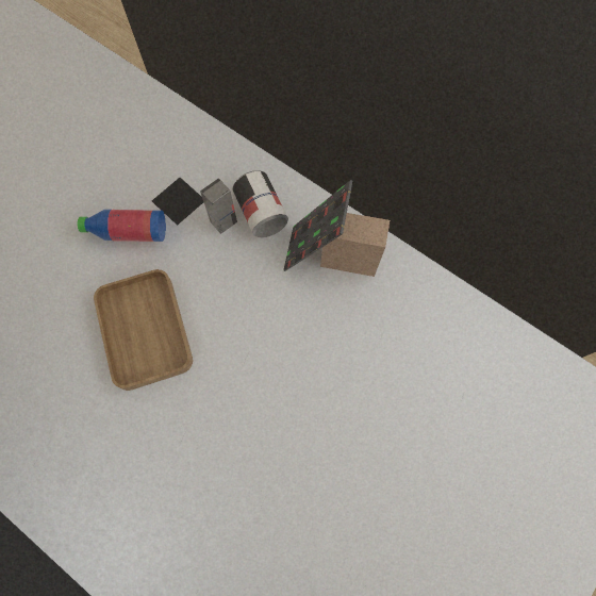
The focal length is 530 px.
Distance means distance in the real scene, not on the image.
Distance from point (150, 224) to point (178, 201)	0.101 m
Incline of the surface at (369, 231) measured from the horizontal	0 degrees
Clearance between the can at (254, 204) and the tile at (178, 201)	0.064 m
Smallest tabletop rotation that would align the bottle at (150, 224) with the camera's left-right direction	1 degree
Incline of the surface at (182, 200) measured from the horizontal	0 degrees
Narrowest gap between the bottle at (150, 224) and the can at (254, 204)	0.140 m
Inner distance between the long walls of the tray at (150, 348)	0.131 m
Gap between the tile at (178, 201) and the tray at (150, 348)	0.107 m
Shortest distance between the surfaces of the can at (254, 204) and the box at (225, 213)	0.014 m
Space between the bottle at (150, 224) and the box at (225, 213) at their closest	0.087 m
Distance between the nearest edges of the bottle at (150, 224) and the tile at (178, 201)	0.013 m
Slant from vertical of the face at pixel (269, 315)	90 degrees
